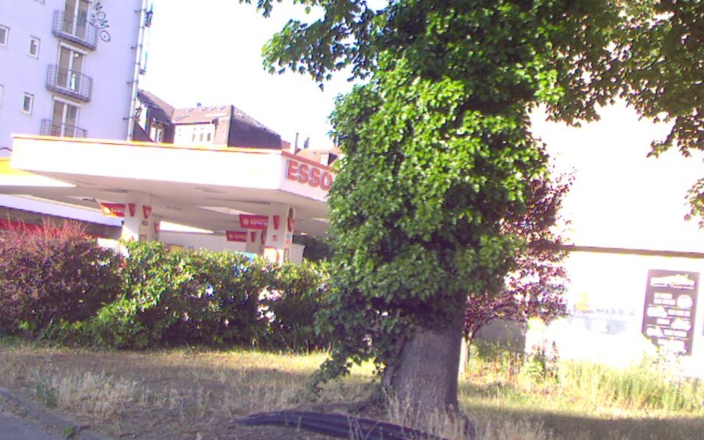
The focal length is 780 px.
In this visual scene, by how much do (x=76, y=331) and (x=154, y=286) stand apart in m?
1.21

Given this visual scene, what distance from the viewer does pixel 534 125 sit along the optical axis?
5.63m

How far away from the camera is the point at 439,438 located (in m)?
5.64

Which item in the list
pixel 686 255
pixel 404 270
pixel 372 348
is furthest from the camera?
pixel 686 255

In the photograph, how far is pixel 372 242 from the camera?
5.64 m

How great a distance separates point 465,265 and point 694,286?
20075mm

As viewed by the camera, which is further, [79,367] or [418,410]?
[79,367]

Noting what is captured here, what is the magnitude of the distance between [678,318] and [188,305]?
1704cm

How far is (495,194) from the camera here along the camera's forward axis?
588cm

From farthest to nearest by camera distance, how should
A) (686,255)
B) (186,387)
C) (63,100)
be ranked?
1. (63,100)
2. (686,255)
3. (186,387)

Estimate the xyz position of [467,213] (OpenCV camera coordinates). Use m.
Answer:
(0.82, -0.04, 5.73)

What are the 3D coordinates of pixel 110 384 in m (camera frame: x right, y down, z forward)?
(-2.35, 1.54, 7.44)

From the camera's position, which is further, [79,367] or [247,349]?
[247,349]

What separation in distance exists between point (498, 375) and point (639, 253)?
540 inches

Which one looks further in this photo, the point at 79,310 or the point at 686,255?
the point at 686,255

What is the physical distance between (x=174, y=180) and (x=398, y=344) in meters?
15.2

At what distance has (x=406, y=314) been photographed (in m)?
6.17

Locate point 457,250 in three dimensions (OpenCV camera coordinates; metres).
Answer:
(0.79, 0.22, 5.92)

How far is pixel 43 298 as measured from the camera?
10285mm

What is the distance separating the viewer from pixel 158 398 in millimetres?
7025

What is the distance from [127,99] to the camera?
149 ft

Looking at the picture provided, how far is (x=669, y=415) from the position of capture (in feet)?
33.8

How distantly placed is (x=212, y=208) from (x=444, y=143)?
21560 mm
